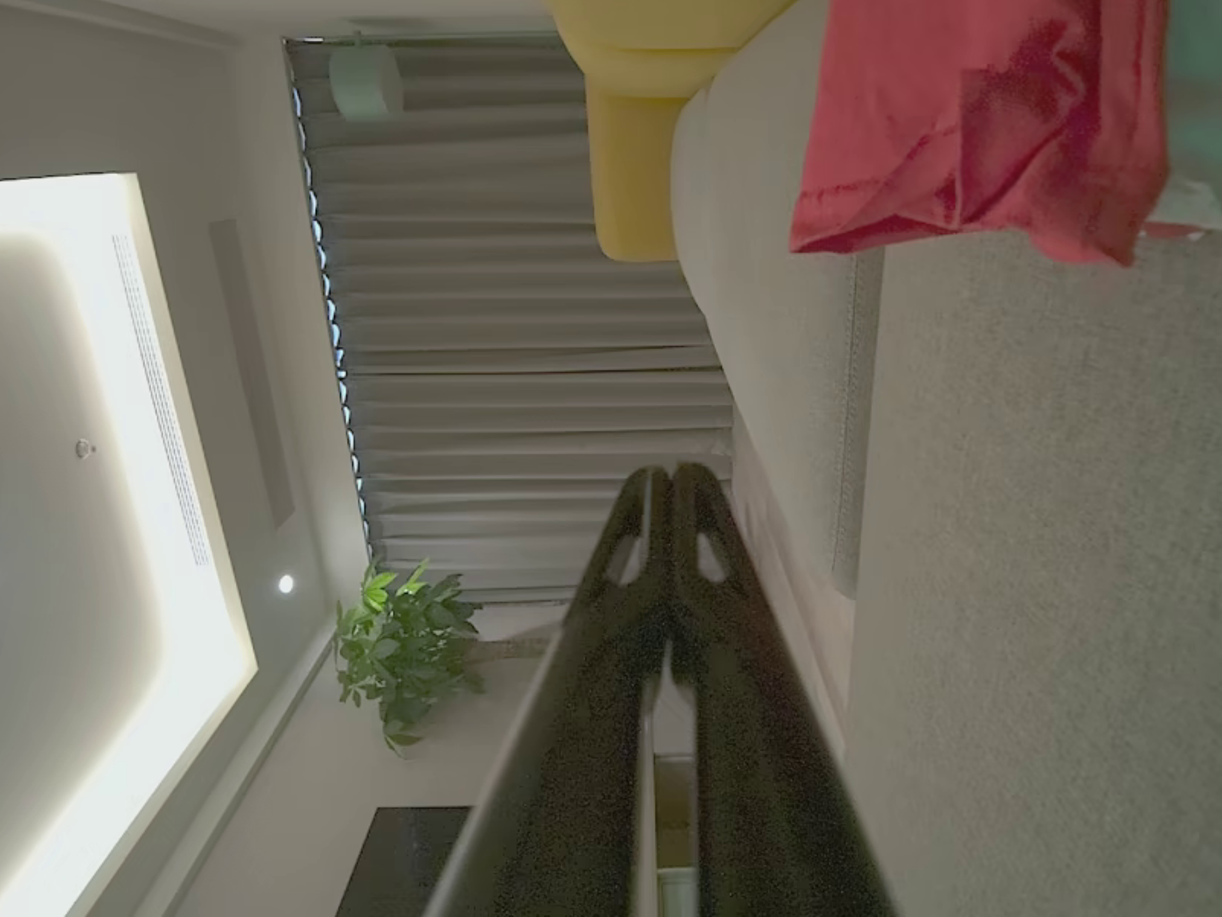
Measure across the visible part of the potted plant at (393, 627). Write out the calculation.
True size ≈ 67.2 cm
Opposite edges: (361, 587), (449, 696)
Apparent size = sqrt((449 - 361)^2 + (696 - 587)^2) = 140 px
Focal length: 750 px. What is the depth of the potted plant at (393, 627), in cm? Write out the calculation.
Distance = focal length * true size / apparent size = 750 * 67.2 / 140 = 360.0 cm
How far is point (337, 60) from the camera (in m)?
2.853
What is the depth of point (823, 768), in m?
0.061
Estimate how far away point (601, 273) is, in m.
3.680
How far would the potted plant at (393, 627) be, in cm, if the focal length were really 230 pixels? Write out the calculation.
Distance = focal length * true size / apparent size = 230 * 67.2 / 140 = 110.4 cm
